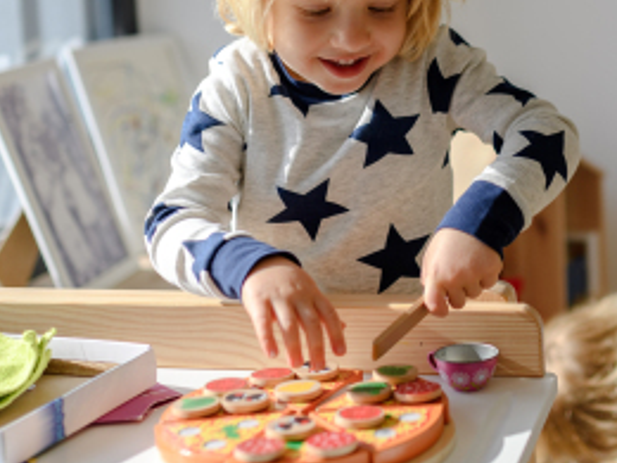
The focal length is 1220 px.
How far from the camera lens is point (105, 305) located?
98 cm

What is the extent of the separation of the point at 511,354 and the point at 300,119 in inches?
12.3

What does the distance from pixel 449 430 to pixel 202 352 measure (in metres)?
0.25

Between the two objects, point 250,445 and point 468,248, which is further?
point 468,248

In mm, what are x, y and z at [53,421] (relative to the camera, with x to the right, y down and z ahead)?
(-169, 126, 842)

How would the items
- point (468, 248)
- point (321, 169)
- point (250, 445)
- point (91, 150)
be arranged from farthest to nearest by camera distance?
point (91, 150) > point (321, 169) > point (468, 248) > point (250, 445)

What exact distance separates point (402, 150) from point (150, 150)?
94cm

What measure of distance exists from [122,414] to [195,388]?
0.07 metres

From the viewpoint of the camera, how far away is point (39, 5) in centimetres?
195

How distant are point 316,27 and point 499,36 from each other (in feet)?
4.92

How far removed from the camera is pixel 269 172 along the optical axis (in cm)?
110

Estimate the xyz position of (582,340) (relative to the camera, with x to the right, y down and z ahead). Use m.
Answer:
(0.37, 0.15, 1.65)

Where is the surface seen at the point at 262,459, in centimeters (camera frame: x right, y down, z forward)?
(-3, 13, 73)

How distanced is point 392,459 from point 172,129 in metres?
1.38

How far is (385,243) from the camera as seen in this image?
3.65 ft

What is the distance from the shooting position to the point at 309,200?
3.60 feet

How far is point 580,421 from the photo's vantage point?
164cm

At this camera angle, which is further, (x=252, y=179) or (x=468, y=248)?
(x=252, y=179)

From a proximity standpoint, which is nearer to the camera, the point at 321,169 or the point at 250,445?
the point at 250,445

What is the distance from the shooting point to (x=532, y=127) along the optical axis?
40.2 inches

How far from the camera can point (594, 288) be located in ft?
7.28

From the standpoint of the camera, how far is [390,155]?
109 cm

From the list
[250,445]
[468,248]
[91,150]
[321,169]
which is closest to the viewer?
[250,445]
